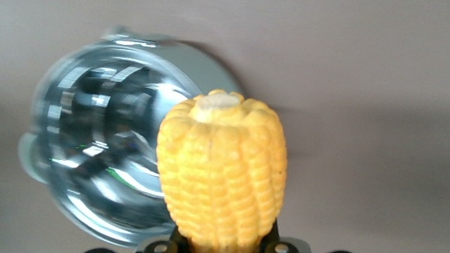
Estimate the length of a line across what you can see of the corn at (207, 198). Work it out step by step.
Actual span ≈ 4.2 cm
Edges: (165, 198), (282, 198)
Apparent span = 282 − 165 = 117 px
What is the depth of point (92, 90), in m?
0.398
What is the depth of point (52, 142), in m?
0.402
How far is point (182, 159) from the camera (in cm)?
10.7
